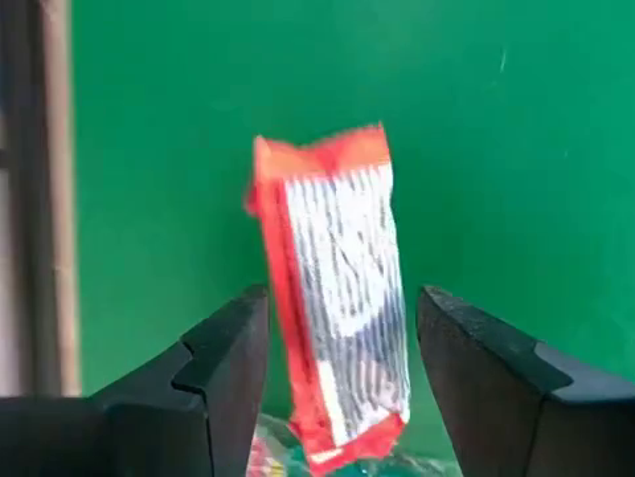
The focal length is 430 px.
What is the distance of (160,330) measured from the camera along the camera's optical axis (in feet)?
0.429

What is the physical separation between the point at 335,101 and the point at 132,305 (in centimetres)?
8.5

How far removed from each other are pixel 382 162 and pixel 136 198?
0.073 m

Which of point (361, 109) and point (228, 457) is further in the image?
point (361, 109)

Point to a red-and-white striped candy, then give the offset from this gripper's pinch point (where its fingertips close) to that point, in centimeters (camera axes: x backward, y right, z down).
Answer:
(335, 312), offset (0.4, -0.5, 0.0)

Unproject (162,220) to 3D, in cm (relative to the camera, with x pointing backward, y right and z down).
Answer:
(-12.6, -4.6, -0.5)

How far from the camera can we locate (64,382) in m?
0.139

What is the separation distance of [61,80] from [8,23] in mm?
25

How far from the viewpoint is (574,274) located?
0.356 ft

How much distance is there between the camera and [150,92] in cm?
12.3

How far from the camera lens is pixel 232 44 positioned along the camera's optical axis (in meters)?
0.117

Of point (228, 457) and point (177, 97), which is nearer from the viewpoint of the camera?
point (228, 457)

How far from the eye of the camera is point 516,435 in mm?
65

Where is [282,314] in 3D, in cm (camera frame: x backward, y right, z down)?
(-10.6, -0.9, 1.9)

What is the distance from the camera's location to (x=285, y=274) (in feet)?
0.347

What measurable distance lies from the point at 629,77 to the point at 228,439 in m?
0.118

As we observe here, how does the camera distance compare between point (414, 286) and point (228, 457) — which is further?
point (414, 286)

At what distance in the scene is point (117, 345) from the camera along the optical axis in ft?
0.439
